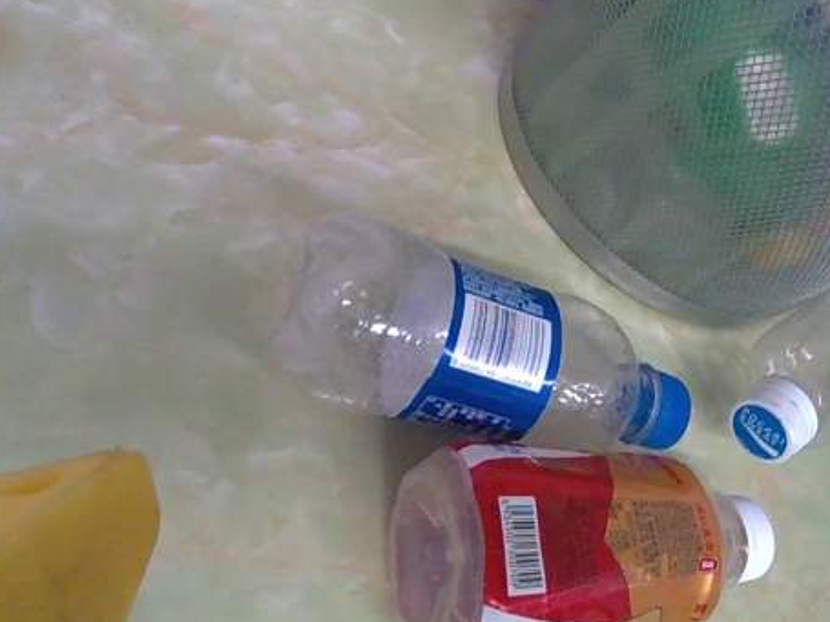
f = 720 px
### I need to know whether the white cap located at (776, 422) is narrow enough for fingers that open to 3 inches. Is it?
A: Yes
B: No
A

### State whether the blue-white cap located at (661, 414) lies to the right or left of the blue-labelled bottle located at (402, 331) as seen in the image.
A: right
B: left
A

### To end up at the blue-labelled bottle, should the white cap located at (776, 422) be nudged left or right?
A: right
B: left
B

